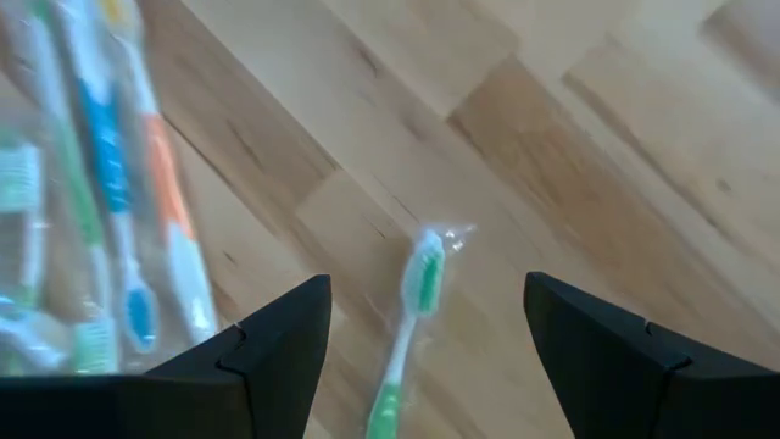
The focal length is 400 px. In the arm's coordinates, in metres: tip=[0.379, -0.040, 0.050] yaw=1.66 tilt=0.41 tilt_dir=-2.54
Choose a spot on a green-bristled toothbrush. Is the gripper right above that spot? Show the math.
Green-bristled toothbrush: at (423, 273)
Where the gripper would land: (451, 262)
Offset right in the picture ≈ -0.011 m
Offset up in the picture ≈ -0.004 m
Picture right, in the arm's axes = (cos(yaw), sin(yaw)) = (cos(1.66), sin(1.66)) = (-0.089, 0.996)
Picture up, in the arm's axes = (-sin(yaw), cos(yaw)) = (-0.996, -0.089)
Move = offset right × picture right + offset up × picture up = -0.011 × (-0.089, 0.996) + (-0.004) × (-0.996, -0.089) = (0.005, -0.011) m
Goal = tip + move = (0.379, -0.040) + (0.005, -0.011) = (0.384, -0.051) m
Distance to move = √(0.005² + (-0.011)²) = 0.012 m
Lined up (within 0.02 m)? 0.012 < 0.02, so yes
